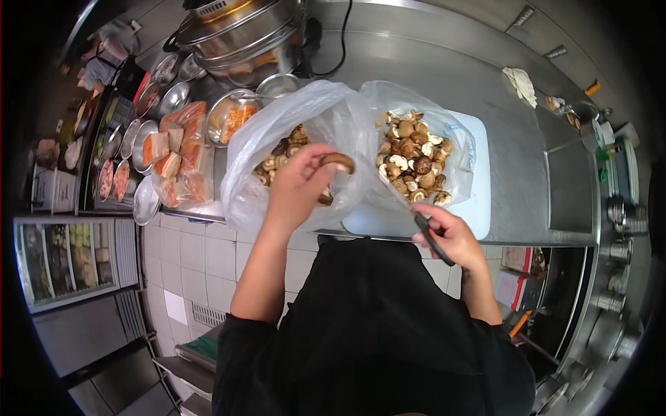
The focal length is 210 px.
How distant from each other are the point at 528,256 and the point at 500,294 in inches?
16.55

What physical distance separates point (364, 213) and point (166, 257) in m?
2.052

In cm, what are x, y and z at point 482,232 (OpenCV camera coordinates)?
(37.9, 5.8, 47.8)

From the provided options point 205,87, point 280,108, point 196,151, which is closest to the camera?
point 280,108

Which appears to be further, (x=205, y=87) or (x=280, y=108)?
(x=205, y=87)

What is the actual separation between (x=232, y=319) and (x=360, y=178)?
1.104 feet

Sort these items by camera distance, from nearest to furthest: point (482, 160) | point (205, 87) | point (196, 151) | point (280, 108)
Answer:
1. point (280, 108)
2. point (196, 151)
3. point (482, 160)
4. point (205, 87)

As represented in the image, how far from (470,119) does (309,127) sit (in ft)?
1.467

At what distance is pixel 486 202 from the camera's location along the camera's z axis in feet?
1.549

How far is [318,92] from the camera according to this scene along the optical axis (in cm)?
29.0

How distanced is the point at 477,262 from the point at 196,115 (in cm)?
72.2

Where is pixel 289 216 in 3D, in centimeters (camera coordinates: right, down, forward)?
(-6.7, 0.8, 27.1)

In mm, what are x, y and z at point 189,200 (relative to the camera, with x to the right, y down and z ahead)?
(-389, -26, 444)

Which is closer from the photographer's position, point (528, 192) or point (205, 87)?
point (528, 192)

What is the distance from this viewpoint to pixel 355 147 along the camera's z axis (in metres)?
0.362

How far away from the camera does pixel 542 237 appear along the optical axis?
48.6cm

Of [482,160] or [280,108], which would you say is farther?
[482,160]

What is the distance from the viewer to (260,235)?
28.3 centimetres

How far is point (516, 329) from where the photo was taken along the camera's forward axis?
1.058 m

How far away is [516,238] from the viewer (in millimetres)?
497

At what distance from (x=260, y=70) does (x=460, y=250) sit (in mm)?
606

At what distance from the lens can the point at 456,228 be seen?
299 millimetres

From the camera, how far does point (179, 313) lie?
4.823 feet
